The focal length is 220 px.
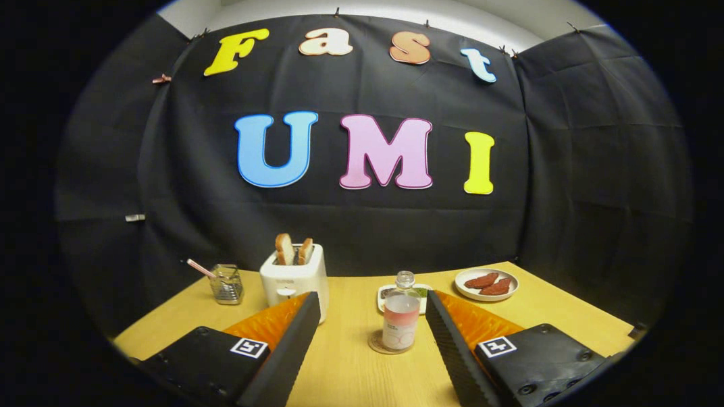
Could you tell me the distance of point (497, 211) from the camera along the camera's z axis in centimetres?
84.1

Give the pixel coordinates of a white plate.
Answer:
[487,284]

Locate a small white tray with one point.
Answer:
[385, 295]

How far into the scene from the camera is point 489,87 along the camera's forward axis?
0.79 m

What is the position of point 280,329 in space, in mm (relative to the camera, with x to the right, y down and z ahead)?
(-45, 76, 93)

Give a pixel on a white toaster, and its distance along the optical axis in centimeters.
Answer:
[293,279], 37.2 centimeters

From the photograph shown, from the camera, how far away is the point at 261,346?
6.8 centimetres

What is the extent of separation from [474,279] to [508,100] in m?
0.98

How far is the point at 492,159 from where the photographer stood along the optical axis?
81.1 centimetres

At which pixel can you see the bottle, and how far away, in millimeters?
(401, 316), 295 millimeters

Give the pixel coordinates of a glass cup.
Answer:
(227, 284)

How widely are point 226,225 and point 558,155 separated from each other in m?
1.43

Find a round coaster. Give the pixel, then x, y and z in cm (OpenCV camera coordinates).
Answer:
(379, 345), at (2.6, 30.8, 33.7)

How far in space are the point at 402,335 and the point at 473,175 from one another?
0.73 metres

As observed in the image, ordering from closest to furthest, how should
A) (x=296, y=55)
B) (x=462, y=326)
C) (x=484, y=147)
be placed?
(x=462, y=326) → (x=296, y=55) → (x=484, y=147)

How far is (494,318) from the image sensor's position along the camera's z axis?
8.9 centimetres

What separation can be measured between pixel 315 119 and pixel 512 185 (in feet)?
2.94

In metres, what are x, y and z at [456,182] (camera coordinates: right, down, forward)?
(0.356, -0.092, 0.783)

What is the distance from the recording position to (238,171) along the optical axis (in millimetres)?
650

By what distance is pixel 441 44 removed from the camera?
0.73m

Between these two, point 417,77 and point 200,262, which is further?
point 417,77

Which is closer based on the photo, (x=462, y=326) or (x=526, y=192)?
(x=462, y=326)

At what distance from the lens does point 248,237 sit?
674mm
